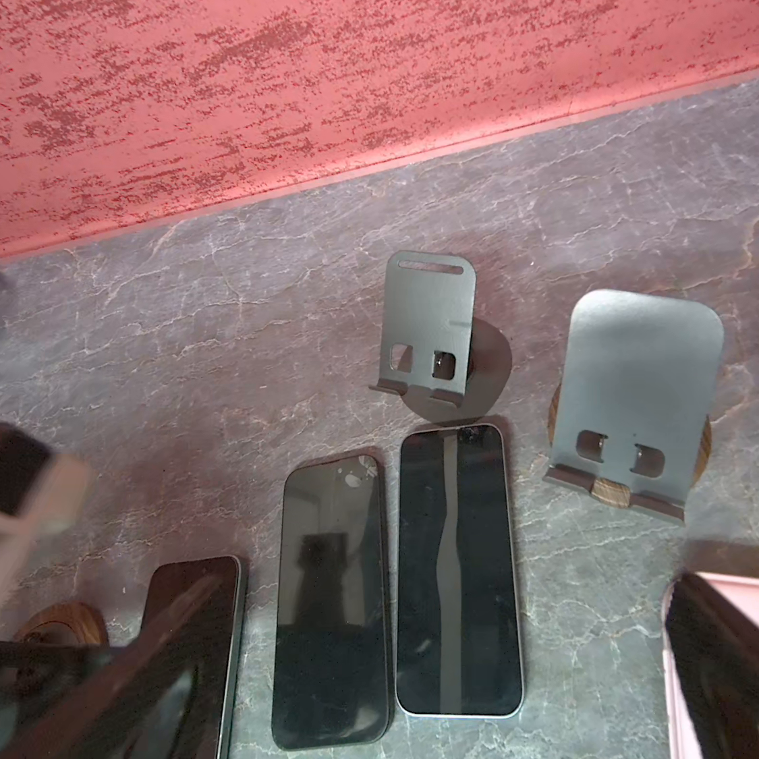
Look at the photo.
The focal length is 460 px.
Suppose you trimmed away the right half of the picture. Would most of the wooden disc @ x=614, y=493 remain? no
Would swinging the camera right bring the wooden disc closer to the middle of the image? yes
